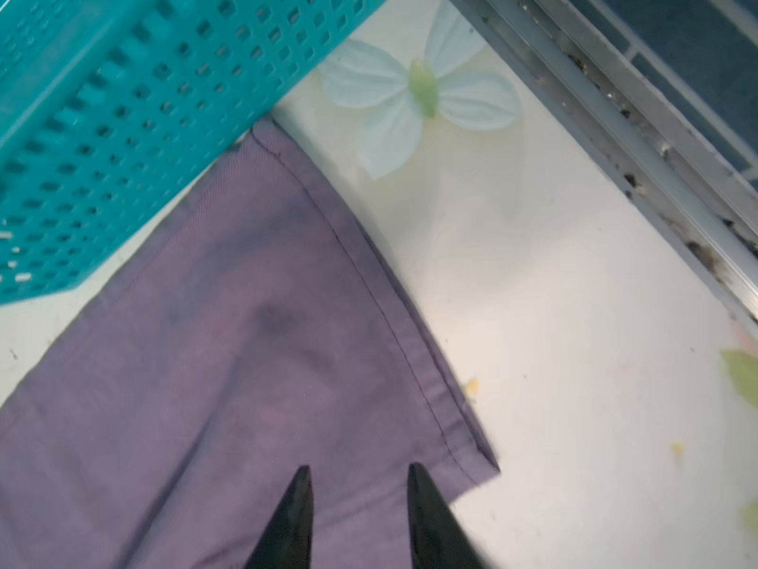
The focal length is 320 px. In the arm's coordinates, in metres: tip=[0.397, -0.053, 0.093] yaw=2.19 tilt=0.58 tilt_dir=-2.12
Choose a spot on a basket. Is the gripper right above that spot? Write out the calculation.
Basket: pixel (103, 137)
Where the gripper would land: (388, 405)
Gap right in the picture ≈ -0.102 m
Gap up in the picture ≈ 0.112 m
Picture right, in the arm's axes = (cos(yaw), sin(yaw)) = (cos(2.19), sin(2.19)) = (-0.580, 0.814)
Picture up, in the arm's axes = (-sin(yaw), cos(yaw)) = (-0.814, -0.580)
Move = gap right × picture right + gap up × picture up = -0.102 × (-0.580, 0.814) + 0.112 × (-0.814, -0.580) = (-0.032, -0.148) m
Target = tip + move = (0.397, -0.053) + (-0.032, -0.148) = (0.365, -0.201) m
Distance to move = √((-0.032)² + (-0.148)²) = 0.151 m
Lined up (within 0.02 m)? 0.151 ≥ 0.02, so no
